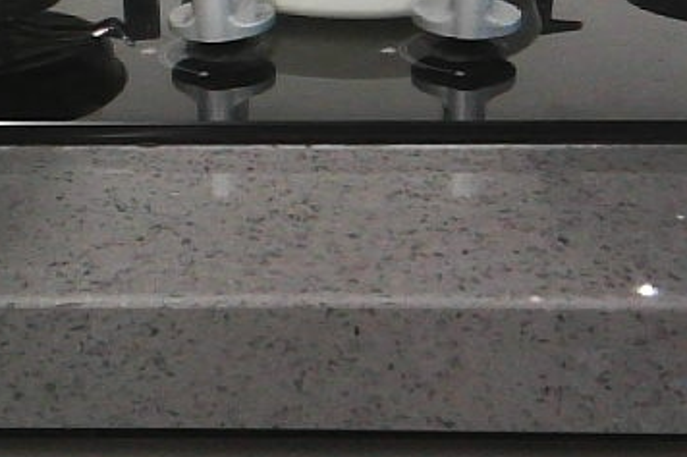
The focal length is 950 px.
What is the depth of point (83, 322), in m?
0.23
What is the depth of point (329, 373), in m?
0.24
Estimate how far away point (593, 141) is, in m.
0.31
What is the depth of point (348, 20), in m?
0.40
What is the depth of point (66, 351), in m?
0.24
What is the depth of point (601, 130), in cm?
30.8
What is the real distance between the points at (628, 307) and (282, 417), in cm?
9.1
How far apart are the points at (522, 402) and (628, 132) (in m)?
0.11
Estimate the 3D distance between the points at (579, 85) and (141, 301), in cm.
67.5
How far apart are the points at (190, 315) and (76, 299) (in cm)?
2.8
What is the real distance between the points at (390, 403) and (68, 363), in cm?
8.2
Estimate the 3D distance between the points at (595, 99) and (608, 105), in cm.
1.4
